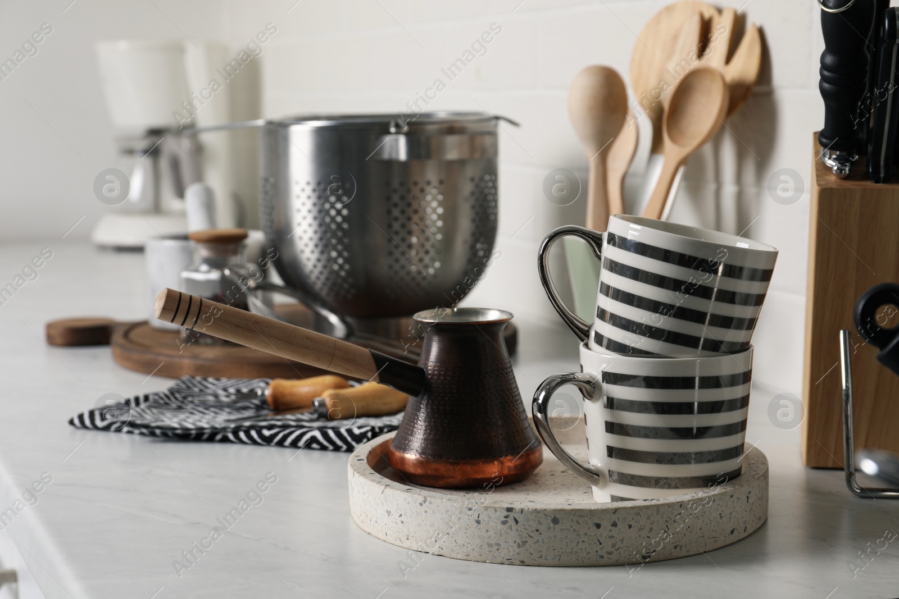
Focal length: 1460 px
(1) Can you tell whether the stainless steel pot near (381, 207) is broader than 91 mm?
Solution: yes
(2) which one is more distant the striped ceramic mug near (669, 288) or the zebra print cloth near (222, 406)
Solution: the zebra print cloth
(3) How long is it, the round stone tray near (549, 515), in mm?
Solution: 240 mm
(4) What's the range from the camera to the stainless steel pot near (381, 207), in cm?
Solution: 135.7 cm
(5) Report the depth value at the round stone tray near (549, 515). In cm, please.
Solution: 82.3 cm
